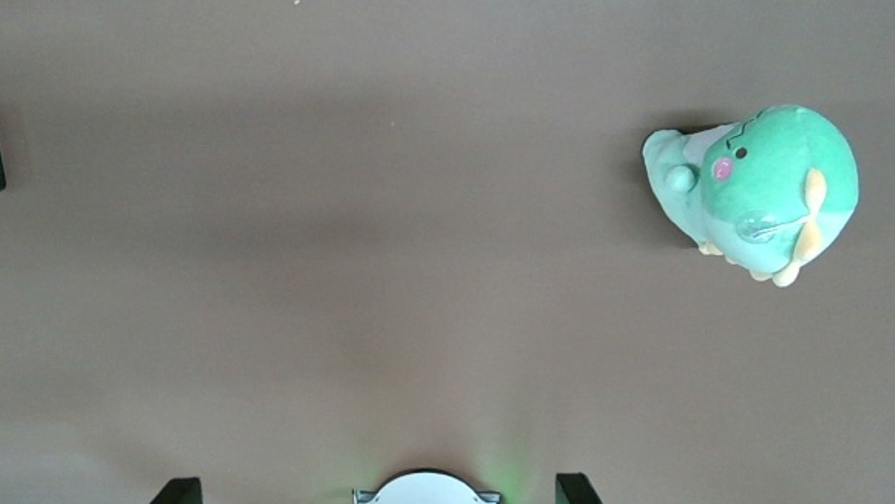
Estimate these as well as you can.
| TCP vertical move in camera frame for the plush toy at (761, 189) | Up. |
| sideways offset of the plush toy at (761, 189) from fingertips | Right: 25.4 cm. |
| gripper approach distance the plush toy at (761, 189) | 26.4 cm. |
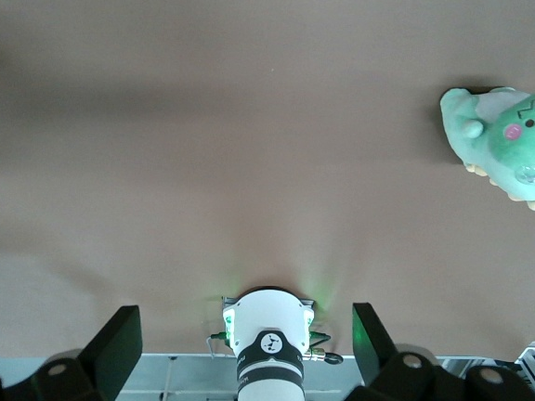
| TCP vertical move in camera frame for the plush toy at (506, 132) | Up. |
| sideways offset of the plush toy at (506, 132) from fingertips | Right: 26.9 cm. |
| gripper approach distance the plush toy at (506, 132) | 23.1 cm. |
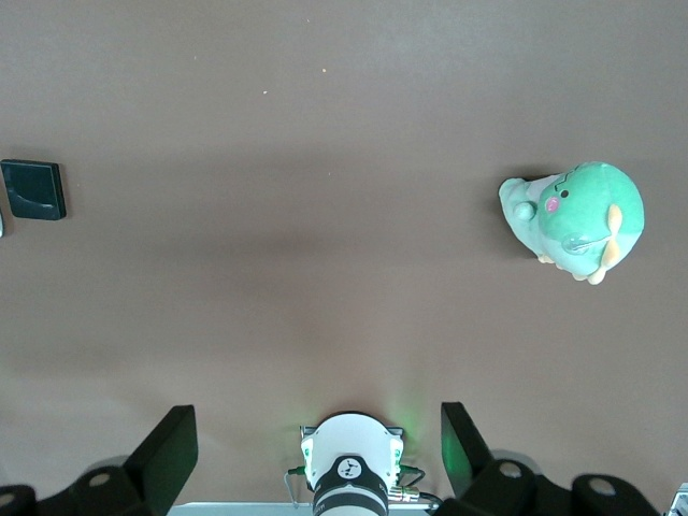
| TCP vertical move in camera frame for the plush toy at (578, 217) | Up. |
| sideways offset of the plush toy at (578, 217) from fingertips | Right: 25.5 cm. |
| gripper approach distance the plush toy at (578, 217) | 27.4 cm. |
